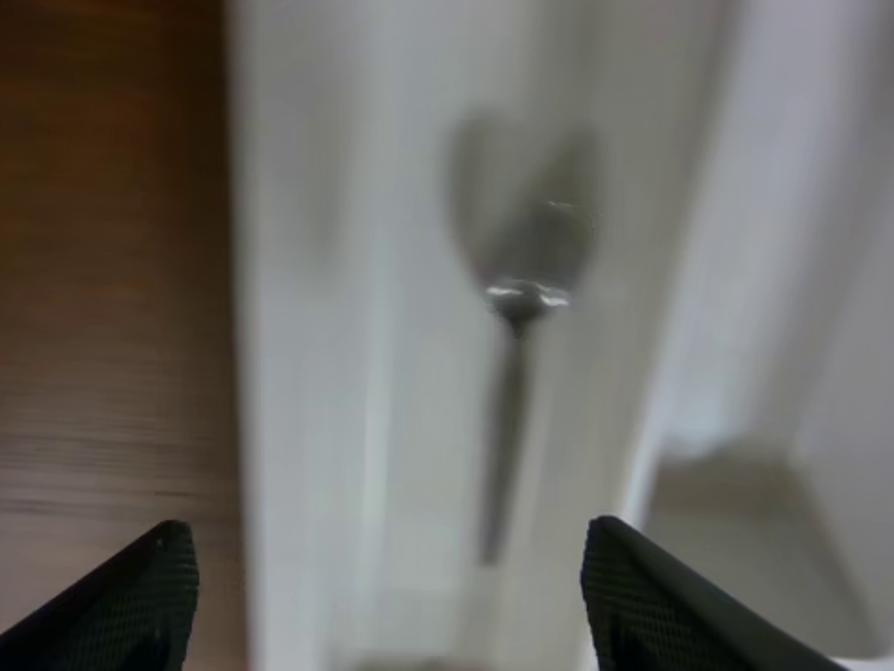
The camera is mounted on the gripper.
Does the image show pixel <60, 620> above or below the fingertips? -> Below.
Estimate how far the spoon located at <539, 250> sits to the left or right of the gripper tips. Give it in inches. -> Right 1.7 in.
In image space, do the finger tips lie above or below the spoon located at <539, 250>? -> Below.
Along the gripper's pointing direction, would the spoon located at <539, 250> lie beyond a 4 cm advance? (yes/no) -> Yes.
